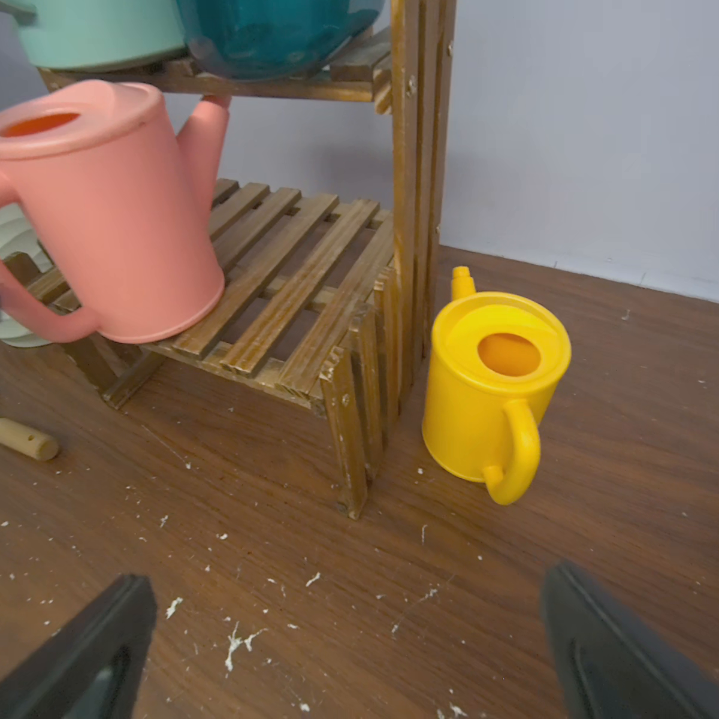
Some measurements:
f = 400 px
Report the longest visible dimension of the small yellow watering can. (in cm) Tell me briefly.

My estimate is 14.4 centimetres.

